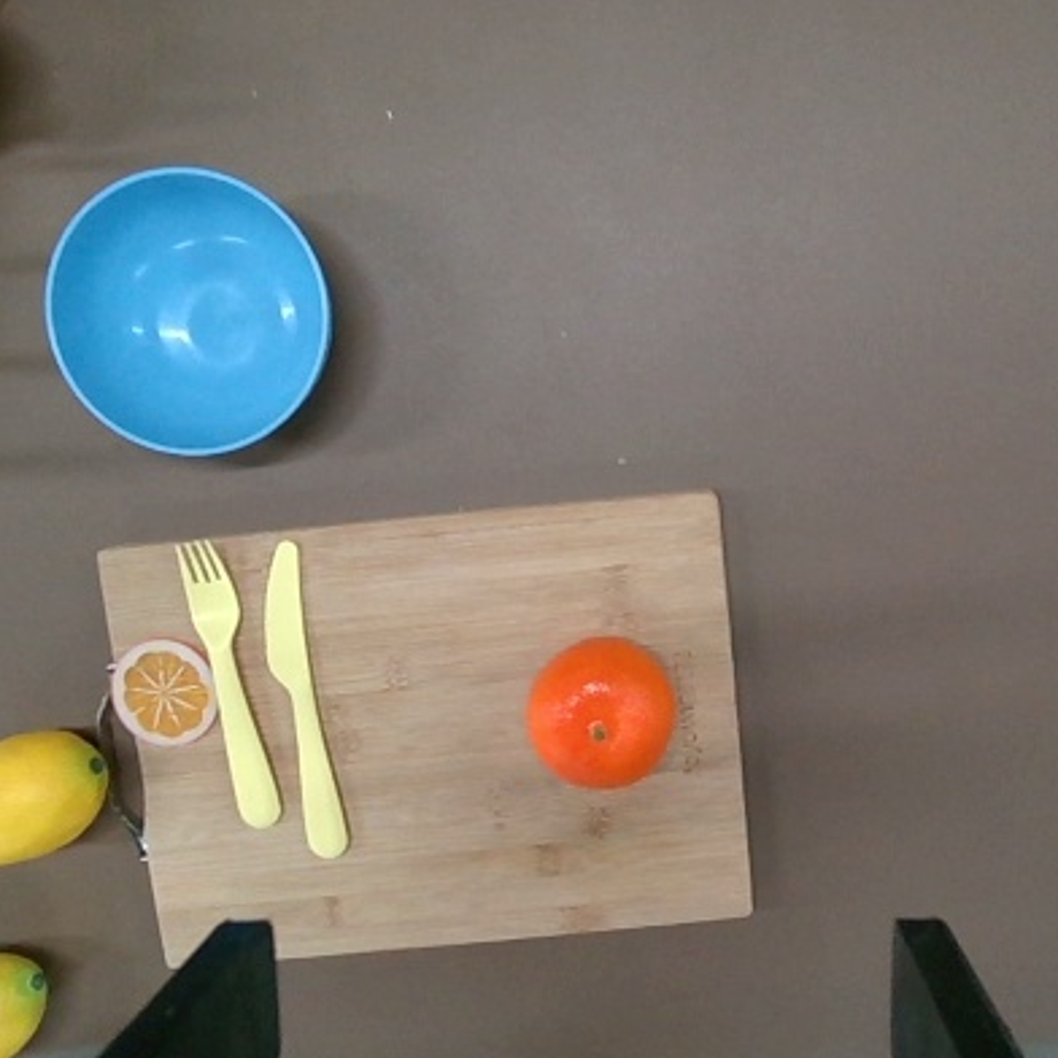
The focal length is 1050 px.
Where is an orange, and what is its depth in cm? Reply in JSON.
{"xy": [600, 711], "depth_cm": 49.9}
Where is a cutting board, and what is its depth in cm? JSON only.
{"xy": [438, 616], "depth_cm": 55.7}
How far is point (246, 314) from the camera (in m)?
0.537
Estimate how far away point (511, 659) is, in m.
0.560
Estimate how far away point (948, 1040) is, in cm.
11.9
